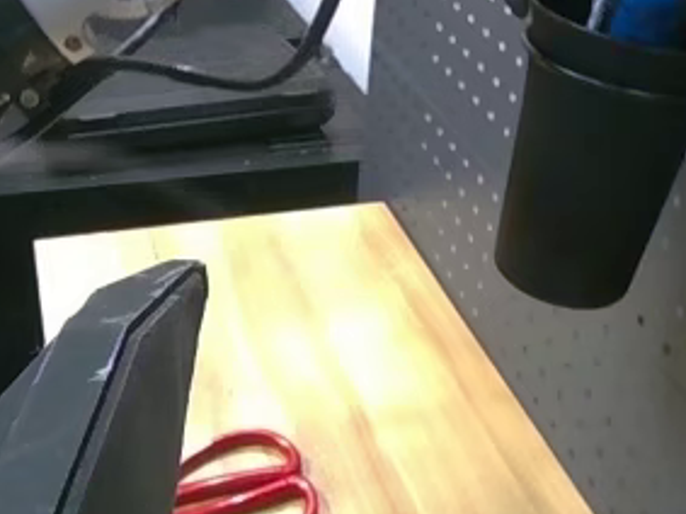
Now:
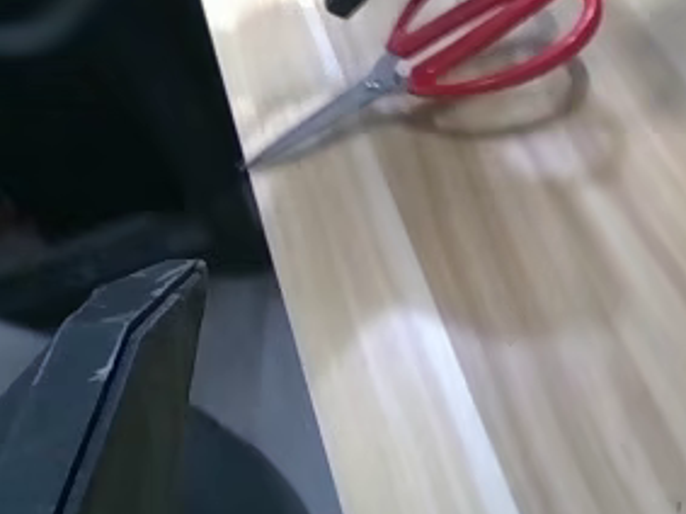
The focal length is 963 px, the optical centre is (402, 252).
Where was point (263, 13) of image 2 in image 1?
hidden
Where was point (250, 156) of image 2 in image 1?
out of view
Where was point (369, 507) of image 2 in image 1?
out of view
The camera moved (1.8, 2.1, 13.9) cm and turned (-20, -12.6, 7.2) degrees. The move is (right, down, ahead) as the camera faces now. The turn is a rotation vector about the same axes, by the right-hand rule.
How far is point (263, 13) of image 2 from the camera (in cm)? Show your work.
In image 1: hidden, so can't triangulate
Estimated depth ≈ 46.6 cm
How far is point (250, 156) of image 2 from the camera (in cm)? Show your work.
In image 1: out of view, so can't triangulate
Estimated depth ≈ 41.1 cm
